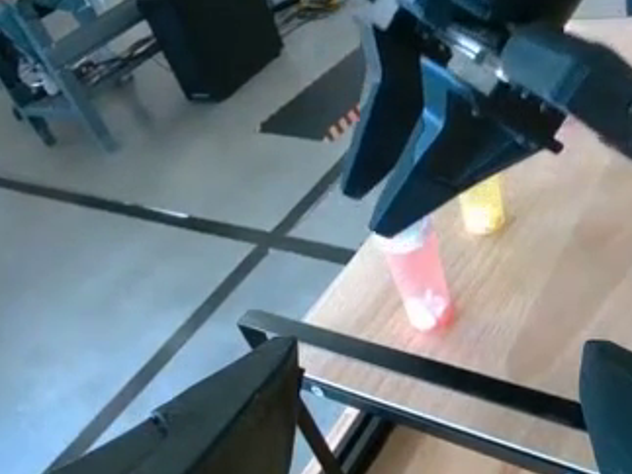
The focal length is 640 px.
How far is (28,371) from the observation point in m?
2.138

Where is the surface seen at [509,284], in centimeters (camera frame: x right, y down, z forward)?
(9.8, 2.4, 31.1)

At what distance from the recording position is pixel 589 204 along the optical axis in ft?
1.104

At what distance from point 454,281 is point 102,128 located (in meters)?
3.316

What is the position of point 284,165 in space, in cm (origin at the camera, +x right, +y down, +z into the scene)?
(-11.9, -29.5, 269.1)

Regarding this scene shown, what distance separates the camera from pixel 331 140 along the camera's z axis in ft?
8.938

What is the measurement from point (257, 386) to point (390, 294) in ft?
0.853

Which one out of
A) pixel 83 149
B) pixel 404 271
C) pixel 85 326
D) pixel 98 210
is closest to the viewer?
pixel 404 271

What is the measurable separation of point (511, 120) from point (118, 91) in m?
4.120

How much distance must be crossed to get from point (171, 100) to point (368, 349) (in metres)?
3.560

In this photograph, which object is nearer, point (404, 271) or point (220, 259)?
point (404, 271)

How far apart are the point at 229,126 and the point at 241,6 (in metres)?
0.765

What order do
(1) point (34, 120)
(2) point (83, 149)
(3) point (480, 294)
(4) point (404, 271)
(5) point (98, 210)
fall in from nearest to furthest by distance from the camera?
(4) point (404, 271) → (3) point (480, 294) → (5) point (98, 210) → (2) point (83, 149) → (1) point (34, 120)

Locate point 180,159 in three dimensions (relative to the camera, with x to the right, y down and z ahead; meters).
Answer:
(-0.611, -0.355, 3.051)

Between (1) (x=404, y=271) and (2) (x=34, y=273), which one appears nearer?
(1) (x=404, y=271)

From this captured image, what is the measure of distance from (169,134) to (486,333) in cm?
321.0

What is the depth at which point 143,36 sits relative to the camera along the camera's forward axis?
13.371 feet

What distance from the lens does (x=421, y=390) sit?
0.283 meters

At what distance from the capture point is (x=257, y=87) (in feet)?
11.330

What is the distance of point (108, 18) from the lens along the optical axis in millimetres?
3473

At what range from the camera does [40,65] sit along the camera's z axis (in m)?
3.342

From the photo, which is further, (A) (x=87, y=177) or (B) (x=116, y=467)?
(A) (x=87, y=177)

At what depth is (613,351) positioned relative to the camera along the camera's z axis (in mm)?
94
